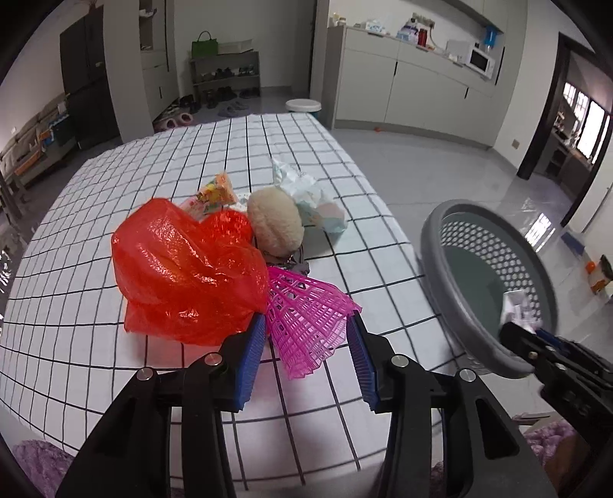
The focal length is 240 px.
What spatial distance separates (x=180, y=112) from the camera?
1.87m

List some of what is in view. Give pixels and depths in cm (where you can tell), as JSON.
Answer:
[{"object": "white-green wrapper", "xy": [310, 195], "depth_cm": 21.7}, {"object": "beige fuzzy ball", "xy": [274, 221], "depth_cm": 19.4}, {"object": "red plastic bag", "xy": [187, 268], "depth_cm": 11.6}, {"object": "checked tablecloth", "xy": [153, 161], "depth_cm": 37.0}, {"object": "pink plastic net", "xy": [306, 314]}, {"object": "bin", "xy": [441, 245], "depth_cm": 22.2}]

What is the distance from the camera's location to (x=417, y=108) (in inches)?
59.33

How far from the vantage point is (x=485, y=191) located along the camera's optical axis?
4.197 feet

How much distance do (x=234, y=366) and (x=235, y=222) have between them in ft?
0.42

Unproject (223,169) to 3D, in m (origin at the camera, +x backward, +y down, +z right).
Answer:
(-0.343, -0.139, -0.134)

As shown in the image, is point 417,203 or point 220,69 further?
point 220,69

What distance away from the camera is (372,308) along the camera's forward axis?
8.11 inches

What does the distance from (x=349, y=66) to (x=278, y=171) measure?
1552 mm

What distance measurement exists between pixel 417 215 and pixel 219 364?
3.622 feet

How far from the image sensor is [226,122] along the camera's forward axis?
489mm

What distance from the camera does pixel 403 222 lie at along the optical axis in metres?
0.96

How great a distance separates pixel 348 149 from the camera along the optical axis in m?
1.37

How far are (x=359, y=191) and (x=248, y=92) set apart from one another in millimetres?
2787

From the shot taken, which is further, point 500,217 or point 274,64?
point 274,64

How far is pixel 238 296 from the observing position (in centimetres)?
12.1

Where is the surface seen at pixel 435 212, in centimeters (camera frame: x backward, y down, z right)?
(-26.2, -5.7, 16.3)
